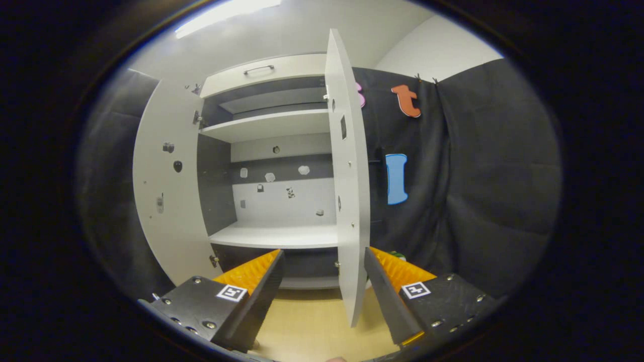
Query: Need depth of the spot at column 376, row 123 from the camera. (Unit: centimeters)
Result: 81.1 centimeters
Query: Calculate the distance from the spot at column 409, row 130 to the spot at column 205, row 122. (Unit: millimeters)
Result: 1059 millimeters
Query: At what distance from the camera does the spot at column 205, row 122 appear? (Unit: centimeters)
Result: 46.2 centimeters
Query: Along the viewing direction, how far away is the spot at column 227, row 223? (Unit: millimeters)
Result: 644 millimeters
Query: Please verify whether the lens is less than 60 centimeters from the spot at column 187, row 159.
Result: Yes
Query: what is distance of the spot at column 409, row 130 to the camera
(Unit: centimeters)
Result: 83.7 centimeters
